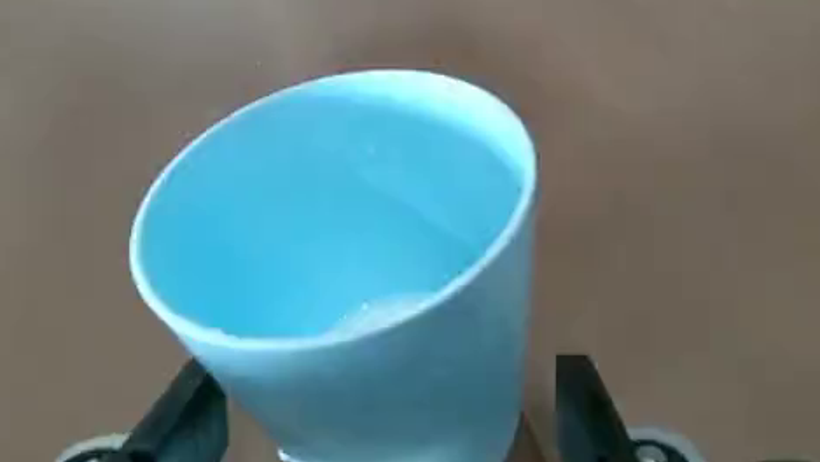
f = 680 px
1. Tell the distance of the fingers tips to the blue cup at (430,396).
about 40 millimeters
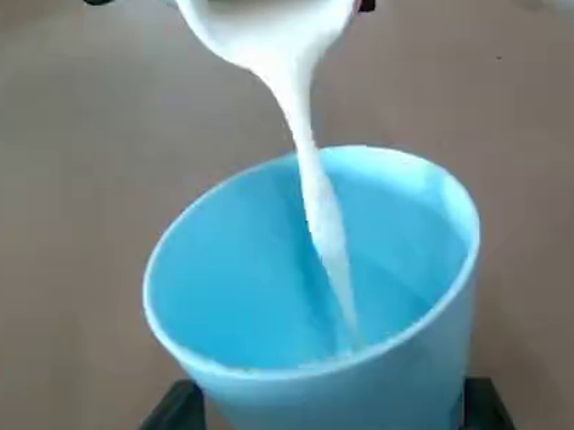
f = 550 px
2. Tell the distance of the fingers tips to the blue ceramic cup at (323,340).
about 25 millimeters
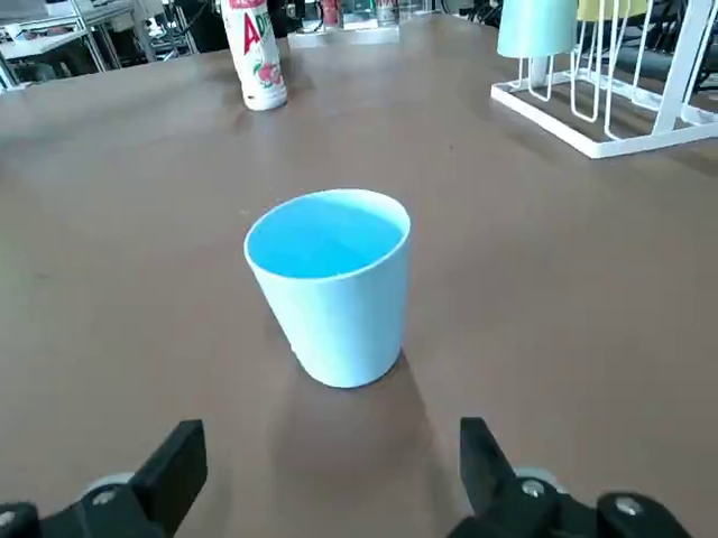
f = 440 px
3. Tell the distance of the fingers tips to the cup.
about 53 millimeters
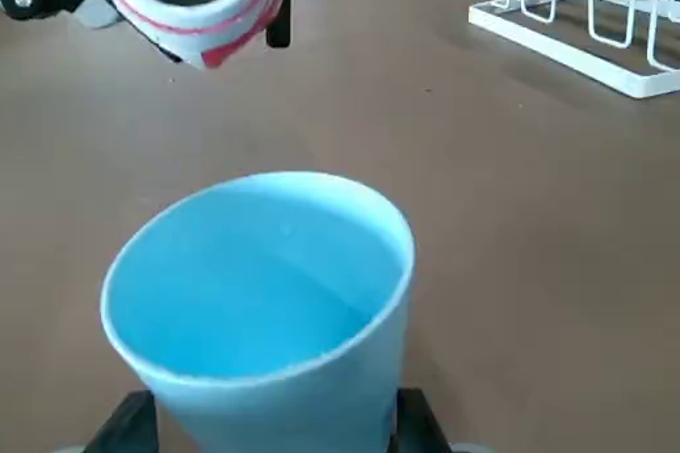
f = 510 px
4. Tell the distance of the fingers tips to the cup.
about 25 millimeters
